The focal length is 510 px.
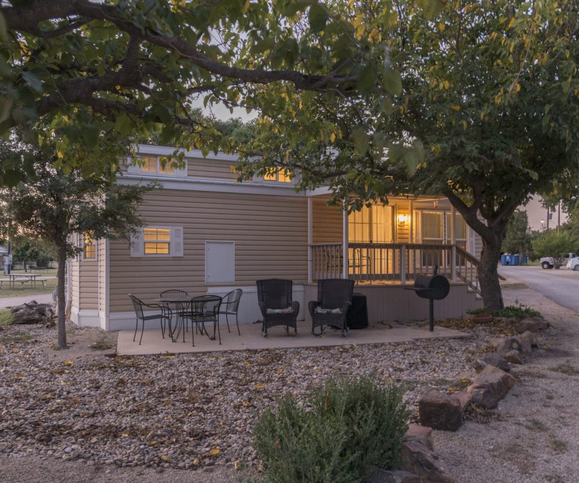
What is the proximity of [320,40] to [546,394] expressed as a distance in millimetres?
4611

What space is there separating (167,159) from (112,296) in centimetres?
554

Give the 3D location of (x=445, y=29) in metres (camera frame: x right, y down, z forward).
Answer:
(2.65, -3.60, 8.71)

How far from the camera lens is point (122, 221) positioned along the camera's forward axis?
8805 mm

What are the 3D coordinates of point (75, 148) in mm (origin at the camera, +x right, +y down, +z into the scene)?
(-1975, -855, 4734)

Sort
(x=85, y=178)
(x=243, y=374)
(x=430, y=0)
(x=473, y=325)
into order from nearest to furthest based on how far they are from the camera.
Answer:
(x=430, y=0) → (x=85, y=178) → (x=243, y=374) → (x=473, y=325)

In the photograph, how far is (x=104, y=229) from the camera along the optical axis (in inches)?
333

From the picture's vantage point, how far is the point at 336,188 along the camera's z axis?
10.6 meters

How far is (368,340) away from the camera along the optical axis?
9.12 meters

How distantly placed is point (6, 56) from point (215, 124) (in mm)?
3681

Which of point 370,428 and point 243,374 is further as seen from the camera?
point 243,374

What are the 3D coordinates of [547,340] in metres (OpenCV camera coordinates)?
(4.67, 1.78, 9.27)

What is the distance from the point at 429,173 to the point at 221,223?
4.84m

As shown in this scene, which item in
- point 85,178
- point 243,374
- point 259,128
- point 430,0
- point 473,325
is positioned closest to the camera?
point 430,0

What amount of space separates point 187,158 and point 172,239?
5.85ft

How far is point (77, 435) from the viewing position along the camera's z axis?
4332mm

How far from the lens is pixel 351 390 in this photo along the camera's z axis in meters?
3.28

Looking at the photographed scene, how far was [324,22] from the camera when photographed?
8.20 feet

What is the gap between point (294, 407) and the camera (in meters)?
3.25

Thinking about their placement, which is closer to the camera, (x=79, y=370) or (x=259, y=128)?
(x=79, y=370)

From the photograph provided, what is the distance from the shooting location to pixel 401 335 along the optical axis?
31.5 feet

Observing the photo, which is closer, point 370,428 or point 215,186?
point 370,428

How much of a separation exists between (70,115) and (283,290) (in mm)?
7394
